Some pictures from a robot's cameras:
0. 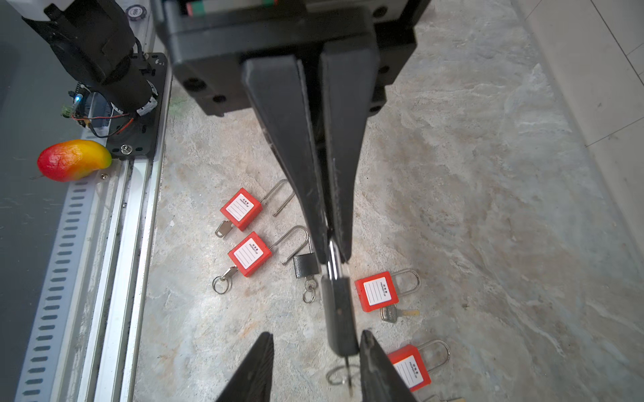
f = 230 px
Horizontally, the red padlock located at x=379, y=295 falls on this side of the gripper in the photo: right
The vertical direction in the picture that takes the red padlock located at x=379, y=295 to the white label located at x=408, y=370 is down.
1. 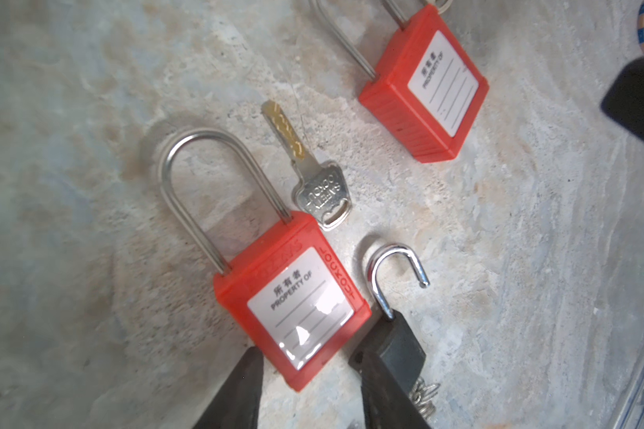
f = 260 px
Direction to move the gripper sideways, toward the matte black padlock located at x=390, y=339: right.
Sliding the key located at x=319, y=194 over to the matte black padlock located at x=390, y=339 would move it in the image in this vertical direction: down.
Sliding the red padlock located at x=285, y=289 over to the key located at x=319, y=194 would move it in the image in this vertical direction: up.
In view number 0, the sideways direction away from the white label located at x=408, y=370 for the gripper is left.
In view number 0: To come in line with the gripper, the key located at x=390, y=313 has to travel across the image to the left.
